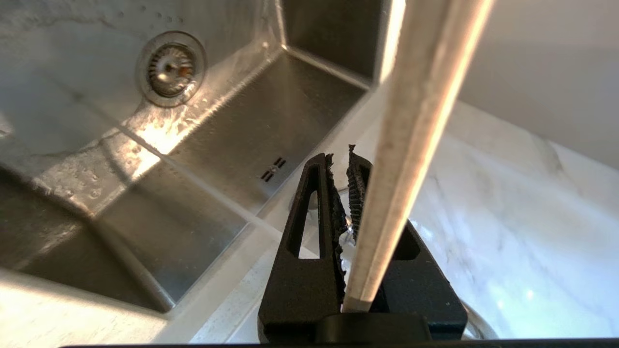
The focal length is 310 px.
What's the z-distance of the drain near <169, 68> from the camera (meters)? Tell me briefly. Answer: The estimated depth of the drain near <169, 68> from the camera is 0.456 meters.
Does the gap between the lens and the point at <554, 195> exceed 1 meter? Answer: No
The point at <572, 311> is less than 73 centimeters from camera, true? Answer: Yes
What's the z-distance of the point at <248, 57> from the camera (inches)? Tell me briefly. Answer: Along the camera's viewing axis, the point at <248, 57> is 22.4 inches out.
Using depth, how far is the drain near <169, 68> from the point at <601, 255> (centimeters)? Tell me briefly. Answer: Measured in 3D, the distance from the drain near <169, 68> to the point at <601, 255> is 74.2 centimeters.
